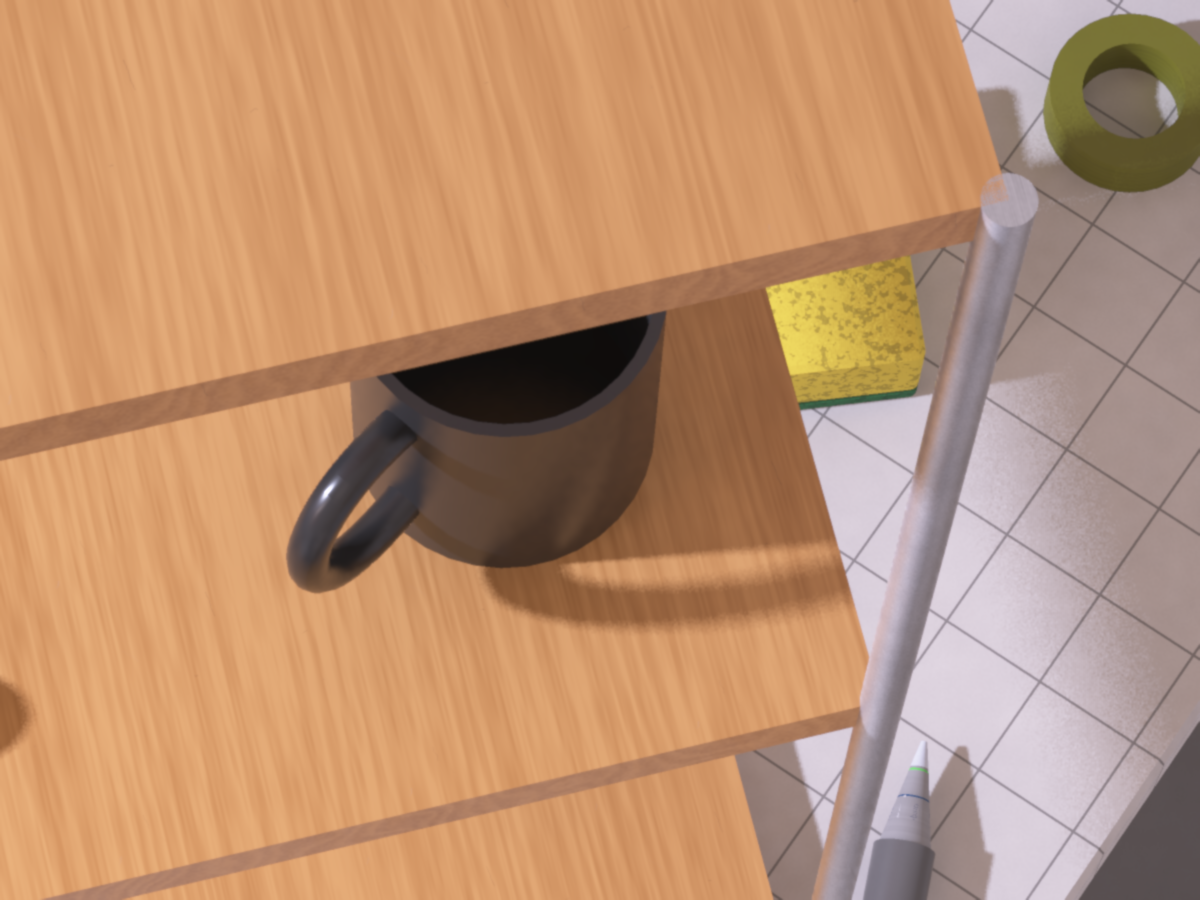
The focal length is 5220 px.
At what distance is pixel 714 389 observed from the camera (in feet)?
4.101

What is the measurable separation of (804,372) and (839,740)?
4.35 inches

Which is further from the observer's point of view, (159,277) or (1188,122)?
(1188,122)

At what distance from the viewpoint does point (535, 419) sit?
4.075 feet

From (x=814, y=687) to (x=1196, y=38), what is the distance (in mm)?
474

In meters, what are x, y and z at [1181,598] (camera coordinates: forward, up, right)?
(1.578, -0.045, 0.176)

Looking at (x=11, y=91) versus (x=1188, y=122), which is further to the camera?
(x=1188, y=122)

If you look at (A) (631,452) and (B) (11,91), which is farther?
(A) (631,452)

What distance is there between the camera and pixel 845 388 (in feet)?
5.187

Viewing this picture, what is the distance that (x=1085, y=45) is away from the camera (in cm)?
161.8

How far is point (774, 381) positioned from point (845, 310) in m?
0.320

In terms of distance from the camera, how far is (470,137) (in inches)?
36.85

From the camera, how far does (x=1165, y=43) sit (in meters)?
1.618

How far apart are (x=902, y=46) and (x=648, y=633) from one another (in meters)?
0.311

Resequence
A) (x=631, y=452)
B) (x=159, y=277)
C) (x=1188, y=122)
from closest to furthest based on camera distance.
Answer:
(x=159, y=277) < (x=631, y=452) < (x=1188, y=122)

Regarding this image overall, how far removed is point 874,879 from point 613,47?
62.5 cm

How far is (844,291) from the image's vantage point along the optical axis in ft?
5.153

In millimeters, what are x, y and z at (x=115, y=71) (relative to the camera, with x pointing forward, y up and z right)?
(939, 68, -87)

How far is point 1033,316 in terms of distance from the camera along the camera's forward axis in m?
1.607

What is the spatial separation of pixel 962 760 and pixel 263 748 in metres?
0.390

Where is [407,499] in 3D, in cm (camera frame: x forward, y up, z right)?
(121.0, -1.1, -4.5)

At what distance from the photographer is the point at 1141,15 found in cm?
162.1

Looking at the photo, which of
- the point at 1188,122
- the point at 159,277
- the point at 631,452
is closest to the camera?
the point at 159,277
